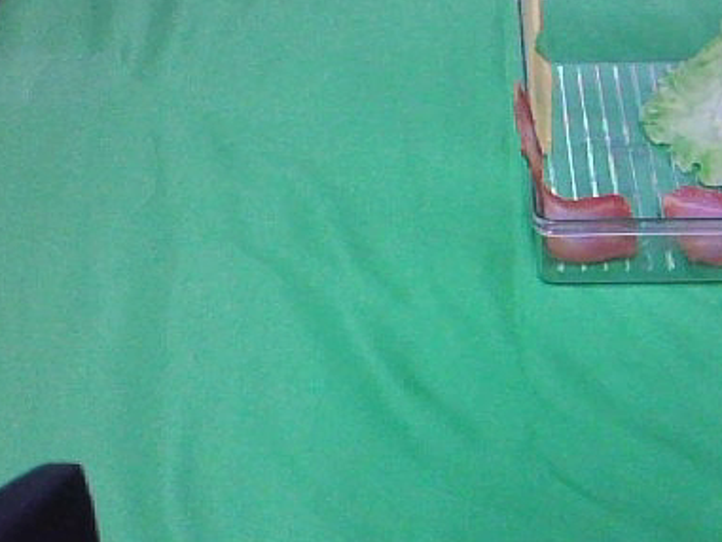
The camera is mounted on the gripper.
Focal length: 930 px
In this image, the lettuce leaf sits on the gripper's right.
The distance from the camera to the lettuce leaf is 52.6 centimetres.
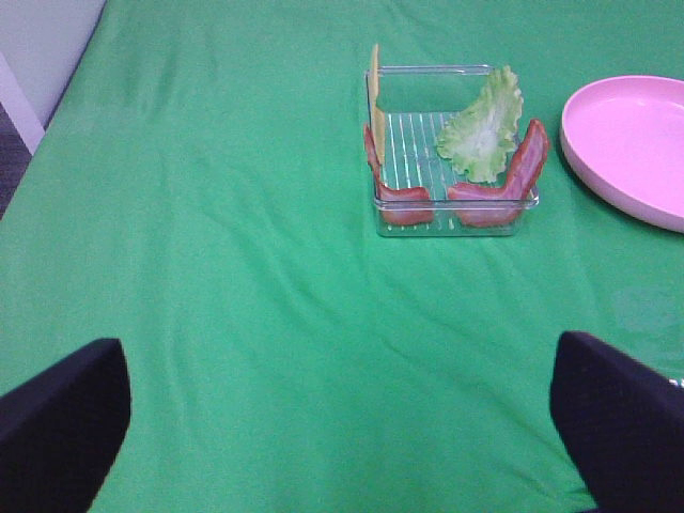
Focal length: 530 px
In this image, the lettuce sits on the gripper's right.
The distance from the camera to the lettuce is 52.6 centimetres.
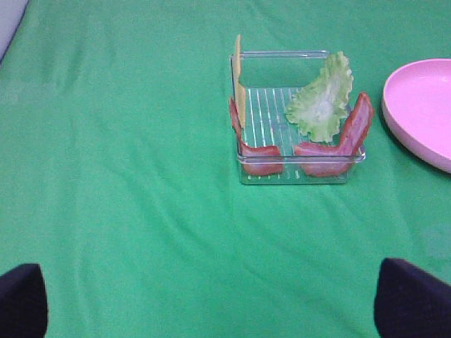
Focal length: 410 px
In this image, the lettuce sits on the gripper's right.
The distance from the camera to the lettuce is 52.5 centimetres.
